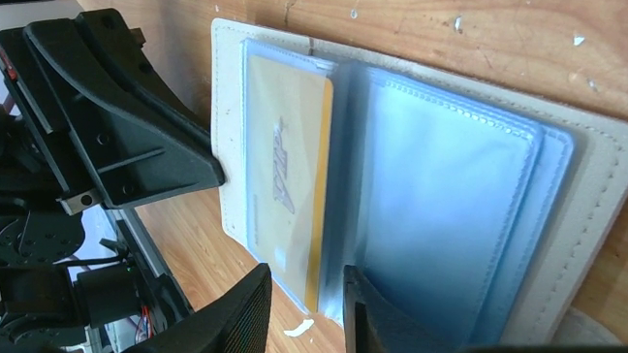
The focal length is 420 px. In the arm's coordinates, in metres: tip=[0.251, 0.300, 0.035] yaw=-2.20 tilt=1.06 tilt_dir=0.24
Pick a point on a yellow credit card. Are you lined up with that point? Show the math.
Yellow credit card: pixel (290, 93)
Where the gripper would land, going straight down: (311, 273)
Error right in the image ≈ -0.005 m
Error up in the image ≈ 0.062 m
Image right, in the arm's axes = (cos(yaw), sin(yaw)) = (cos(-2.20), sin(-2.20)) = (-0.589, -0.808)
Image up, in the arm's axes = (-sin(yaw), cos(yaw)) = (0.808, -0.589)
Move = error right × image right + error up × image up = -0.005 × (-0.589, -0.808) + 0.062 × (0.808, -0.589) = (0.053, -0.032) m
Target = tip + move = (0.251, 0.300) + (0.053, -0.032) = (0.304, 0.268) m
Length of the move = √(0.053² + (-0.032)²) = 0.062 m
Lined up (within 0.02 m)? 0.062 ≥ 0.02, so no
